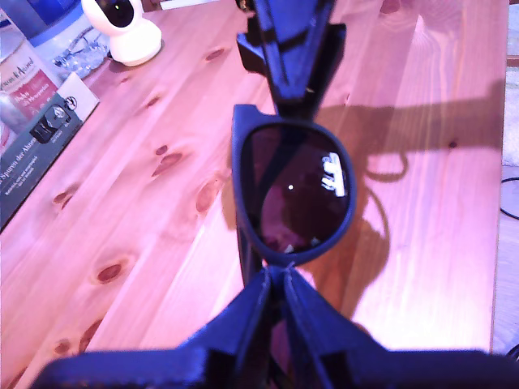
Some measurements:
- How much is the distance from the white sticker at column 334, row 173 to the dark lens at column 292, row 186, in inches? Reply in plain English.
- Close to 0.7 in.
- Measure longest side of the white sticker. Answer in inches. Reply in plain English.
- Best guess, 0.6 in.
